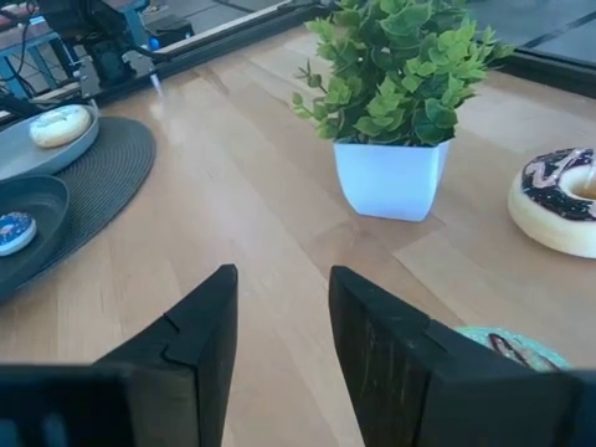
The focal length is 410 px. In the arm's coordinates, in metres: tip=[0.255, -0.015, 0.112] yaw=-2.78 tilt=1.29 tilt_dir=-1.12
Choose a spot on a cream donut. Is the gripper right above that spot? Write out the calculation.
Cream donut: at (579, 186)
Where the gripper would land: below the picture
Error right in the picture ≈ 0.169 m
Error up in the picture ≈ 0.132 m
Picture right, in the arm's axes = (cos(yaw), sin(yaw)) = (cos(-2.78), sin(-2.78)) = (-0.935, -0.354)
Picture up, in the arm's axes = (-sin(yaw), cos(yaw)) = (0.354, -0.935)
Move = error right × picture right + error up × picture up = 0.169 × (-0.935, -0.354) + 0.132 × (0.354, -0.935) = (-0.111, -0.183) m
Target = tip + move = (0.255, -0.015) + (-0.111, -0.183) = (0.144, -0.198) m
Length of the move = √((-0.111)² + (-0.183)²) = 0.214 m
Lined up (within 0.02 m)? 0.214 ≥ 0.02, so no
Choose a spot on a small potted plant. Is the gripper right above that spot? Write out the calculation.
Small potted plant: at (407, 54)
Where the gripper would land: below the picture
Error right in the picture ≈ 0.074 m
Error up in the picture ≈ 0.146 m
Picture right, in the arm's axes = (cos(yaw), sin(yaw)) = (cos(-2.78), sin(-2.78)) = (-0.935, -0.354)
Picture up, in the arm's axes = (-sin(yaw), cos(yaw)) = (0.354, -0.935)
Move = error right × picture right + error up × picture up = 0.074 × (-0.935, -0.354) + 0.146 × (0.354, -0.935) = (-0.018, -0.163) m
Target = tip + move = (0.255, -0.015) + (-0.018, -0.163) = (0.237, -0.178) m
Length of the move = √((-0.018)² + (-0.163)²) = 0.164 m
Lined up (within 0.02 m)? 0.164 ≥ 0.02, so no
